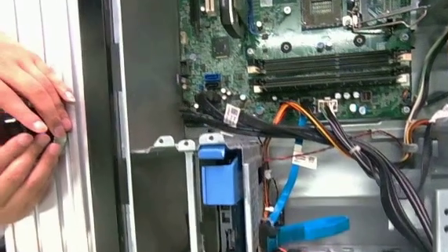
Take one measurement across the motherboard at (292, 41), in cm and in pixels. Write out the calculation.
Physical size ≈ 24.5 cm
Endpoints: (180, 41), (412, 41)
Size in pixels = 412 − 180 = 232 px
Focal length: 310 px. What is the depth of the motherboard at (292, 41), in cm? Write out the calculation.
Distance from the camera = focal length × physical size / size in pixels = 310 × 24.5 / 232 = 32.7 cm
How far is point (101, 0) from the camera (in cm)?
19.9
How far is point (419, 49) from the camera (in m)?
0.317
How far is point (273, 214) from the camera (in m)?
0.287
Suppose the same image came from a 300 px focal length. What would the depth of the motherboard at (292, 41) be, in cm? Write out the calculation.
Distance from the camera = focal length × physical size / size in pixels = 300 × 24.5 / 232 = 31.7 cm
